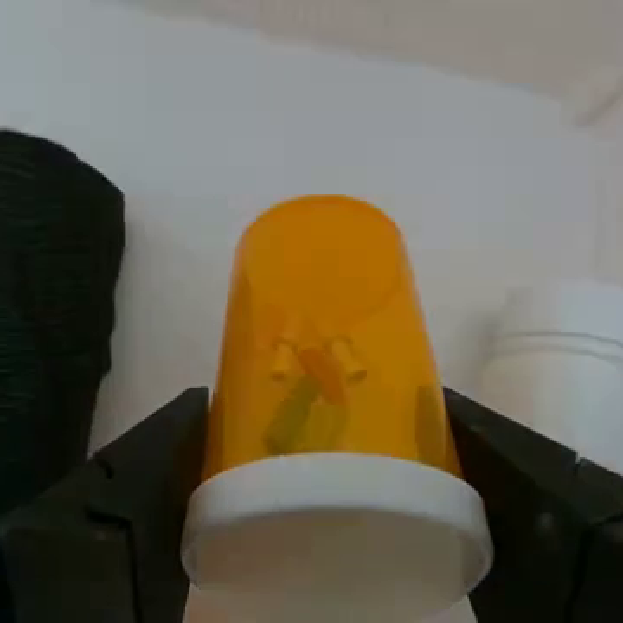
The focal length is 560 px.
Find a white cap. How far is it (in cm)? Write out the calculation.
Pixel: (338, 537)
Edges: (184, 538), (488, 538)
Apparent span = 488 - 184 = 304 px
Real span ≈ 3.8 cm
Distance = focal length · real span / apparent span = 560 · 3.8 / 304 = 7.0 cm
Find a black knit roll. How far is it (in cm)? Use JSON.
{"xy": [7, 362], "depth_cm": 13.2}
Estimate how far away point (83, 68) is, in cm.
18.9
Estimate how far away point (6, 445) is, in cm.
12.7
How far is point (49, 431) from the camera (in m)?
0.133
